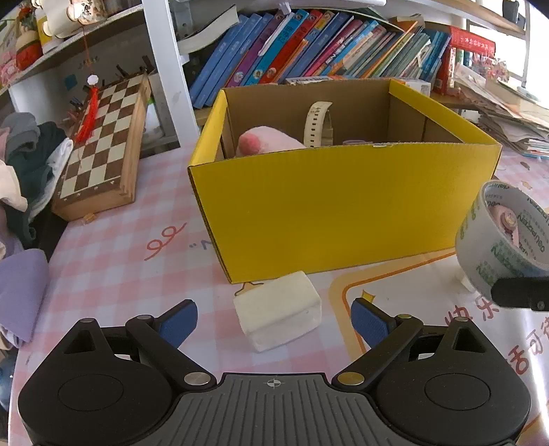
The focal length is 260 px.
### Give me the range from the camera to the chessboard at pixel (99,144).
0.334 meters.

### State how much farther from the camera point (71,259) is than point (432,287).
0.073 meters.

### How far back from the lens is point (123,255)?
0.263 meters.

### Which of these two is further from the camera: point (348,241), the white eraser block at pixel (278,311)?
Point (348,241).

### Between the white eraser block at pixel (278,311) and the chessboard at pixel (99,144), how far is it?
0.377 meters.

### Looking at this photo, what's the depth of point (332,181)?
0.158 meters.

